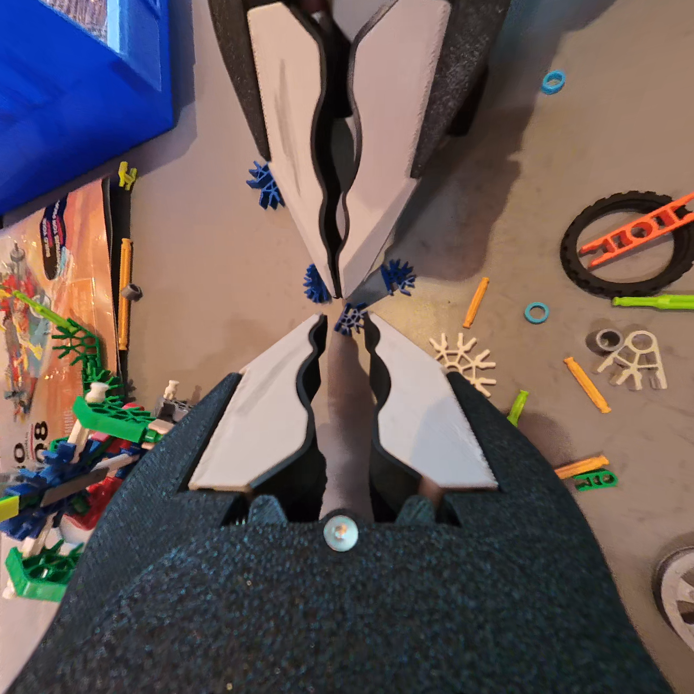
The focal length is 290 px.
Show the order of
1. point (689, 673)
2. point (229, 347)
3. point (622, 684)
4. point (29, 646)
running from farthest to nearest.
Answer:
point (29, 646) → point (229, 347) → point (689, 673) → point (622, 684)

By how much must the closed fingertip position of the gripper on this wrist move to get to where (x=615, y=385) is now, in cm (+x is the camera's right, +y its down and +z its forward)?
(11.3, 3.2, -2.9)

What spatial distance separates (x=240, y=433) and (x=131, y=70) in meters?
0.240

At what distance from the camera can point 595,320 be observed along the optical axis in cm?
12.7

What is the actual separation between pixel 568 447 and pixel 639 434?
0.026m

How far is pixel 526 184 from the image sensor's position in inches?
5.59

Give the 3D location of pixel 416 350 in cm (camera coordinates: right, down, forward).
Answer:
(2.5, 0.1, 10.5)

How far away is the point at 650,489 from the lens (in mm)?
116

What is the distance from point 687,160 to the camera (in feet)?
0.403

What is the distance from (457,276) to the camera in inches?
5.83

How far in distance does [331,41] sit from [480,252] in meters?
0.103

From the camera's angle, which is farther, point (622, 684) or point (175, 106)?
point (175, 106)

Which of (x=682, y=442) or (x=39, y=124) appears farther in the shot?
(x=39, y=124)

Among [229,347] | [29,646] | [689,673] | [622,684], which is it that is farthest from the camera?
[29,646]

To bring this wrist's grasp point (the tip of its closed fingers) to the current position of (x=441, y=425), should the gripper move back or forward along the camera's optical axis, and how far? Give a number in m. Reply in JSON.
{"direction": "back", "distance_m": 0.075}

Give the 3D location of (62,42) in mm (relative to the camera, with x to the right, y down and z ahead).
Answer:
(-156, -167, 160)

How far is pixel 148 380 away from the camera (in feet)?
0.682

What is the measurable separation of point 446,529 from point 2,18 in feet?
0.953

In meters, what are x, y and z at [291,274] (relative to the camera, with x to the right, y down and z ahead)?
(-0.034, -0.045, 0.180)

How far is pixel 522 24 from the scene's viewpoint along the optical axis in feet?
0.493

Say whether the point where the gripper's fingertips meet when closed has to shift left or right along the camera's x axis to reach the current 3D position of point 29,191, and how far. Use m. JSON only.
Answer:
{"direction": "left", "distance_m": 0.291}

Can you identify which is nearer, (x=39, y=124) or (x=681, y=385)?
(x=681, y=385)

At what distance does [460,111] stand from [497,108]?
0.020m

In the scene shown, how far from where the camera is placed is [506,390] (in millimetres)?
136

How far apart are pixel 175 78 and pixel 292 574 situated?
33.7 centimetres

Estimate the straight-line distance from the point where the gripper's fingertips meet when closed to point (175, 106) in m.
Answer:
0.234

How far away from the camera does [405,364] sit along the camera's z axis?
0.099 m
